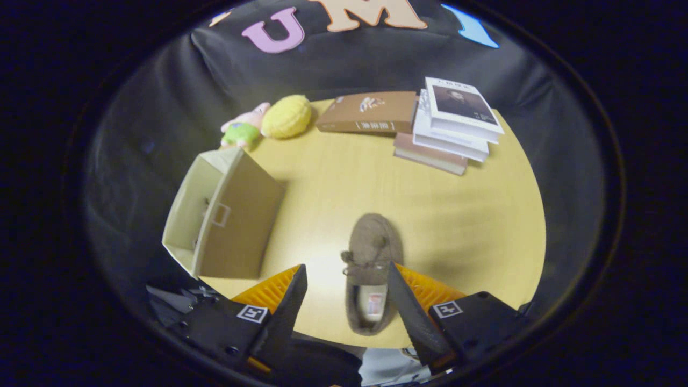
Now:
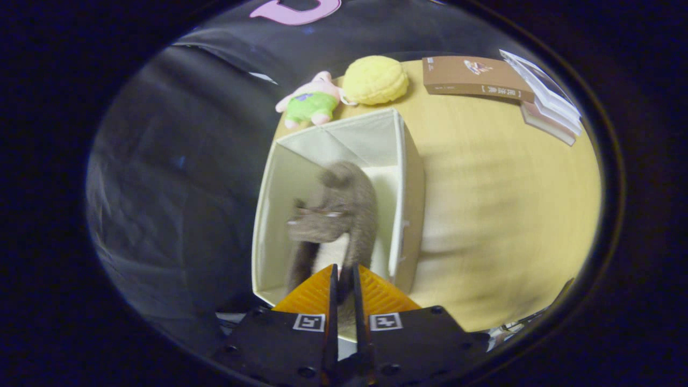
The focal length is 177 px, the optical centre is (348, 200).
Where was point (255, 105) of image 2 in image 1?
[215, 118]
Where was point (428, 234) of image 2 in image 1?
[268, 234]
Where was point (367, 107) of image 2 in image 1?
[276, 139]
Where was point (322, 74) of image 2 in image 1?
[263, 105]
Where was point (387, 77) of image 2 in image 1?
[286, 117]
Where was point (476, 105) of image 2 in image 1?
[352, 141]
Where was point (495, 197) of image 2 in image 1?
[325, 215]
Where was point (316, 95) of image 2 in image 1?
[243, 125]
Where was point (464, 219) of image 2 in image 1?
[295, 228]
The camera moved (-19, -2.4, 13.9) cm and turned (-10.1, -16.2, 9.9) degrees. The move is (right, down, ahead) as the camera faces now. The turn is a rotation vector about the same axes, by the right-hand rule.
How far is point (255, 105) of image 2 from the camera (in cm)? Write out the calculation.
Match in image 1: (215, 118)
Lens distortion: too large to triangulate
Estimated depth ≈ 63.0 cm
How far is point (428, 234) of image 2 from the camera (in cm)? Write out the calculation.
Match in image 1: (268, 234)
Lens distortion: too large to triangulate
Estimated depth ≈ 26.9 cm
